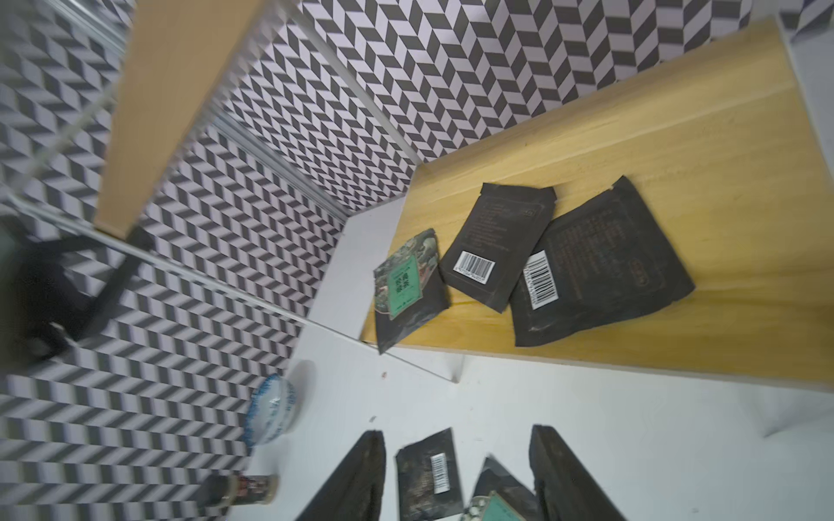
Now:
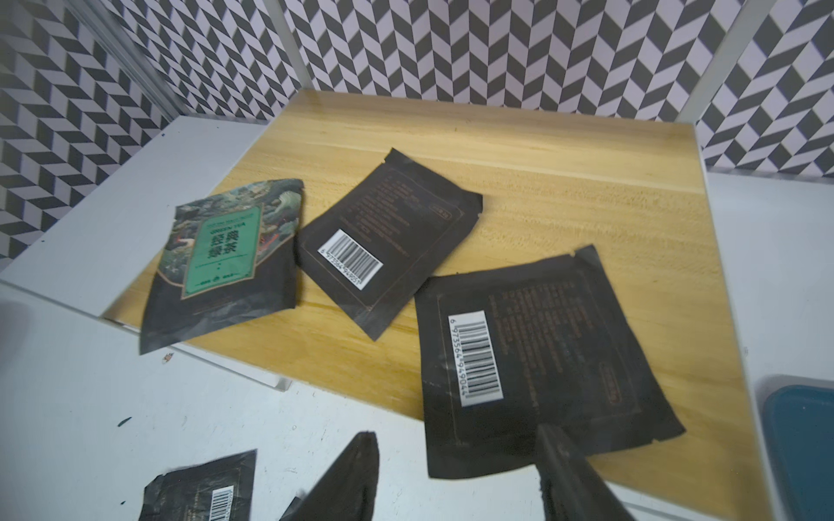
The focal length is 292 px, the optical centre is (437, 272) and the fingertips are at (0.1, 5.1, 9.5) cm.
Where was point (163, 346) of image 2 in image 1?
[391, 345]
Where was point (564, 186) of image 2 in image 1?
[629, 148]
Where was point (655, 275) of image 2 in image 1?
[736, 192]
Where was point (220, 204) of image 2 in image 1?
[393, 261]
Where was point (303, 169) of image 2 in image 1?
[431, 220]
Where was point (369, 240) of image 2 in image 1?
[483, 250]
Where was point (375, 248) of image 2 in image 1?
[488, 254]
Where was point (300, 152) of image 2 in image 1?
[427, 210]
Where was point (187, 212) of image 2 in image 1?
[379, 272]
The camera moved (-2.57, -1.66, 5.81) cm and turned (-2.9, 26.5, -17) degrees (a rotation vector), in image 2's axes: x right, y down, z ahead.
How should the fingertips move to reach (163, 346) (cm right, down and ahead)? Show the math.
Match in image 1: (391, 345)
Lens distortion: small
With the camera's turn undone = (391, 345) rotated by (2.9, -26.5, 17) degrees = (209, 301)
Disparity in x = 209 − 163 = 46 px
Pixels from centre = 209 − 437 = -228 px
Depth = (focal length × move right − pixels from centre × move ahead) / disparity = (292 × (-2.57) − (-228) × 5.81) / 46 = (-750.44 − (-1324.68)) / 46 = 574.24 / 46 = 12.5 cm
Right of the camera ≈ -11.9 cm
Down from the camera ≈ 2.9 cm
Offset = (right, down, depth) − fingertips = (-11.9, 2.9, 12.5) − (0.1, 5.1, 9.5) = (-12.0, -2.2, 3.0) cm
Between the fingers? no
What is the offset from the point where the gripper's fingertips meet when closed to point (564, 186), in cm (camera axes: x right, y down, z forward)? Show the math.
Match in image 1: (629, 148)
Lens distortion: small
With the camera's turn undone = (629, 148) rotated by (2.9, -26.5, 17) degrees = (499, 188)
Disparity in x = 499 − 564 = -65 px
Pixels from centre = 499 − 437 = 62 px
Depth = (focal length × move right − pixels from centre × move ahead) / disparity = (292 × (-2.57) − 62 × 5.81) / (-65) = (-750.44 − 360.22) / (-65) = -1110.66 / (-65) = 17.1 cm
Right of the camera ≈ 7.4 cm
Down from the camera ≈ -4.8 cm
Offset = (right, down, depth) − fingertips = (7.4, -4.8, 17.1) − (0.1, 5.1, 9.5) = (7.3, -9.9, 7.6) cm
Between the fingers? no
